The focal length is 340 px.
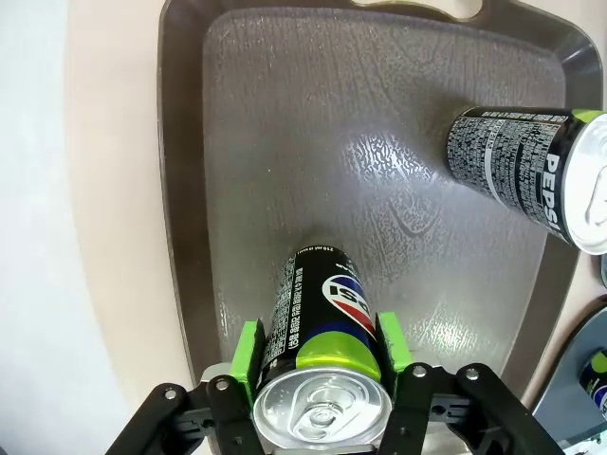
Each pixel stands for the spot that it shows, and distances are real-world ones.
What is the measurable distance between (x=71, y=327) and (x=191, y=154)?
20.3 cm

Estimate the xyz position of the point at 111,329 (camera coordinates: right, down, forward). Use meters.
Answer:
(-0.167, 0.071, 0.249)

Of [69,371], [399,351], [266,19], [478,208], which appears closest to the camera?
[399,351]

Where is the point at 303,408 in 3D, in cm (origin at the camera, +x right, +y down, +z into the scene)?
(-0.2, 5.5, 10.6)

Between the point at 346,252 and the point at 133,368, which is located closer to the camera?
the point at 346,252

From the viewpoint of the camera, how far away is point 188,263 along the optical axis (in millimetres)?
207

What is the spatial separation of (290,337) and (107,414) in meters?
0.318

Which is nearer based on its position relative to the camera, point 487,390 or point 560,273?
point 487,390

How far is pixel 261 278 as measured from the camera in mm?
228

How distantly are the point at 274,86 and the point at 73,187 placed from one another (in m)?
0.159

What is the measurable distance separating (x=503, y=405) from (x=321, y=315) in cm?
7.2

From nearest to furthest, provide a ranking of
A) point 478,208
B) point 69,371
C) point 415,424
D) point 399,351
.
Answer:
point 415,424 → point 399,351 → point 478,208 → point 69,371

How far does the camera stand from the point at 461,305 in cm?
24.0

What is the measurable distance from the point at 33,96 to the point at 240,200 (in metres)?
0.182

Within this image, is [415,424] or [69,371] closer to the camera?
[415,424]

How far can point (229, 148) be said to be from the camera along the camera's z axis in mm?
195

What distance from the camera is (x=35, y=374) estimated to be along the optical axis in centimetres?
28.1

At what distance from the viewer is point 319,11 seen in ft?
0.539

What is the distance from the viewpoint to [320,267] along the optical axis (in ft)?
0.561

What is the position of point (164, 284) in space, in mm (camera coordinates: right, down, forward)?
(-106, 29, 233)

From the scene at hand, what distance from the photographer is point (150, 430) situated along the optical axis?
3.04 inches

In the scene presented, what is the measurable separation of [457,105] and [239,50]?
0.134 meters

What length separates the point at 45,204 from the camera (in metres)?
0.207
